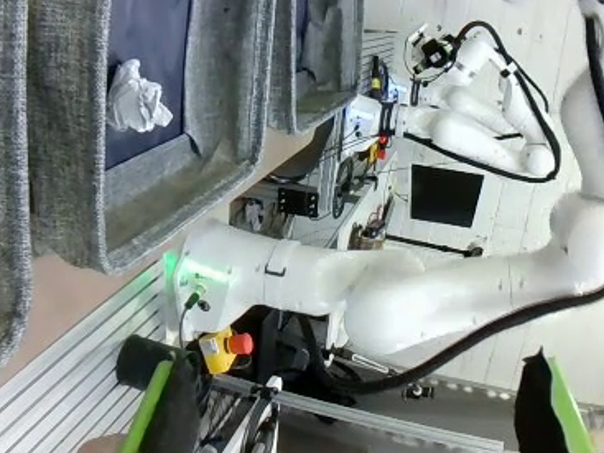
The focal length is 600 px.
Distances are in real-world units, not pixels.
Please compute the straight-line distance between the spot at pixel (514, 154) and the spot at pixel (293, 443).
2.67 m
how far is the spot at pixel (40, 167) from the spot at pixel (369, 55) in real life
2.18 m
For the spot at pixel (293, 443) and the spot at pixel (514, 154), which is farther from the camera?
The spot at pixel (293, 443)
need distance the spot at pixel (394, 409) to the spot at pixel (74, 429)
3.66 m
